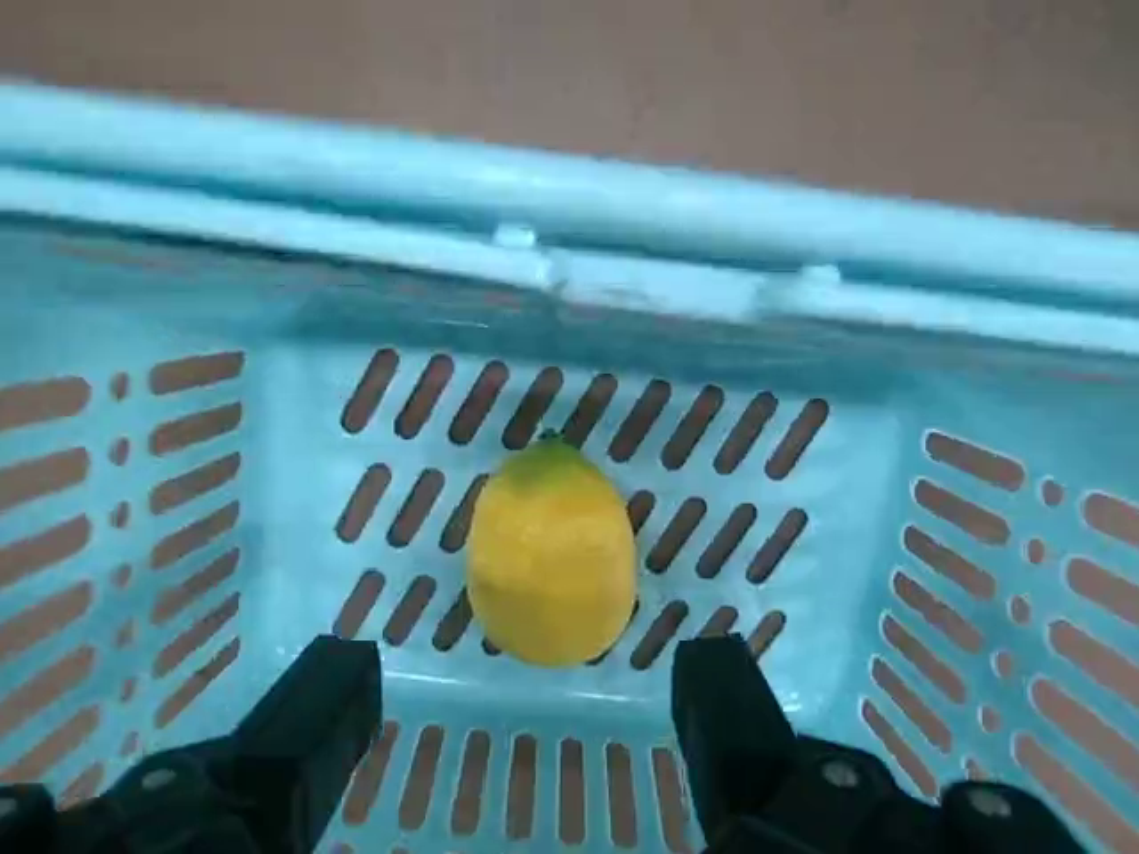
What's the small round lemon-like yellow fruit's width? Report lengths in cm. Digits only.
6.1
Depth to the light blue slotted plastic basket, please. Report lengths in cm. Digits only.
9.4
